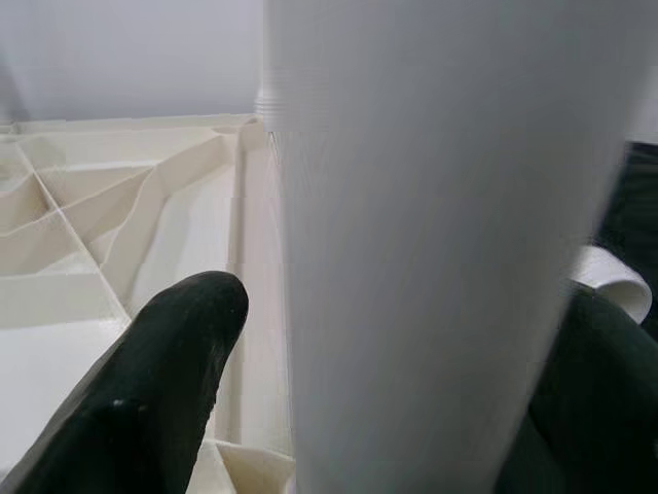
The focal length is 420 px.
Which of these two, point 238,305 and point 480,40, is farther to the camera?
point 238,305

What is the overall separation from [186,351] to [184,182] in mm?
380

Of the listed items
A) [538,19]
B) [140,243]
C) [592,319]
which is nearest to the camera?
[538,19]

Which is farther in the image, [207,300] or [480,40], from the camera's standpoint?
[207,300]

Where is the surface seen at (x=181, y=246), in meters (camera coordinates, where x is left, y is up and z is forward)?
(0.108, -0.004, 0.306)

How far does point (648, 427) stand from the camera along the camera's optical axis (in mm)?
60

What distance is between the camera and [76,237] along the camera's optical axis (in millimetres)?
312

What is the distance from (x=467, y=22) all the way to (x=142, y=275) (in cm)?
26.9

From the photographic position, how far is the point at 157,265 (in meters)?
0.285

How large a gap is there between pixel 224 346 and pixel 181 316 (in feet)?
0.041

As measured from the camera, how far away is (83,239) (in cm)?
31.3

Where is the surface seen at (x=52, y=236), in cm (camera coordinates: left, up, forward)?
(20.3, 0.4, 30.6)

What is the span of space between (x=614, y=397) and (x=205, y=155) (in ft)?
1.473

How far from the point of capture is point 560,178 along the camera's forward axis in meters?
0.052

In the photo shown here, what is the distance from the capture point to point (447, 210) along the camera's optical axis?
0.053 meters

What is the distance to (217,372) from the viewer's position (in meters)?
0.078

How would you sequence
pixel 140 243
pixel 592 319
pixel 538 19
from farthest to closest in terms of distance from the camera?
pixel 140 243 → pixel 592 319 → pixel 538 19

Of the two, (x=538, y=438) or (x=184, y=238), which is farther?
(x=184, y=238)

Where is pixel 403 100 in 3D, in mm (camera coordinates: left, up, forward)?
(-10, 19, 56)

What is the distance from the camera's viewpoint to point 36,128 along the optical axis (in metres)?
0.494

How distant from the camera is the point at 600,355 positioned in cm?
6.5
